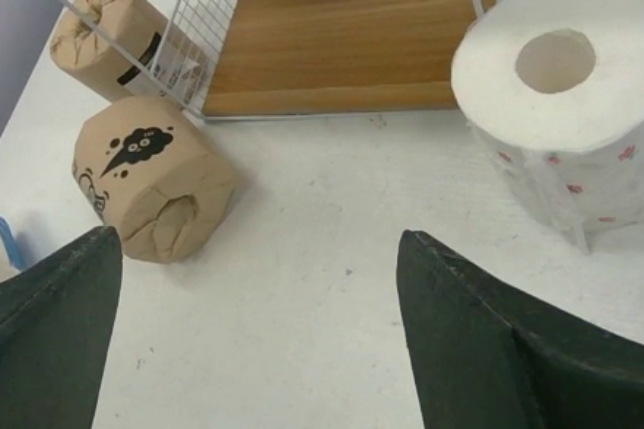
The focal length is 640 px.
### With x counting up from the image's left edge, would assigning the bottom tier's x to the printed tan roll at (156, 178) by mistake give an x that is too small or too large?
too large

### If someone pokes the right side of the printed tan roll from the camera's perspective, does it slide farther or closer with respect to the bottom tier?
farther

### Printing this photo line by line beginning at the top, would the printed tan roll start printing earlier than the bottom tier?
no

